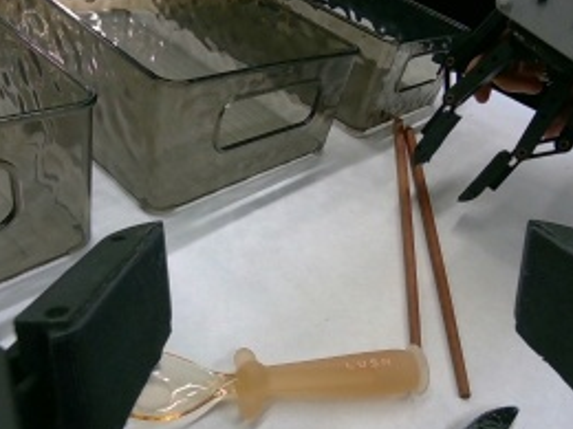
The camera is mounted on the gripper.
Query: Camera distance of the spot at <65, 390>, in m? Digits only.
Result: 0.063
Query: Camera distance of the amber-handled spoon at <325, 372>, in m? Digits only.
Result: 0.190
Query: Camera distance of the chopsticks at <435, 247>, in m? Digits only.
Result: 0.285
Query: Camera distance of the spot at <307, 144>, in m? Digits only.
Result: 0.324
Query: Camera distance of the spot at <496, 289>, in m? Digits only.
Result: 0.274
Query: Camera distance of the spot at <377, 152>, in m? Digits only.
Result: 0.367
